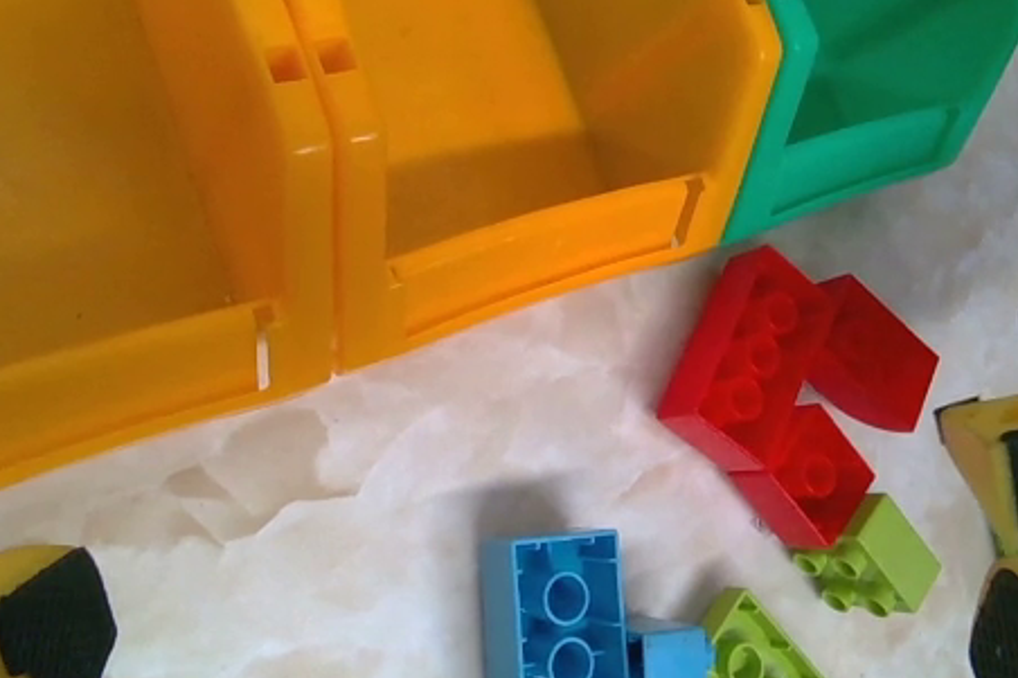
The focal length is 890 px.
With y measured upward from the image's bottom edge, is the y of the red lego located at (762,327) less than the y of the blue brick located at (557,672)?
no

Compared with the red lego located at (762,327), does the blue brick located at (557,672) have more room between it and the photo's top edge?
yes

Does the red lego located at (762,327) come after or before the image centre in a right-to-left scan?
before

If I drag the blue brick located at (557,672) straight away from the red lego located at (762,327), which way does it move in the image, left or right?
left

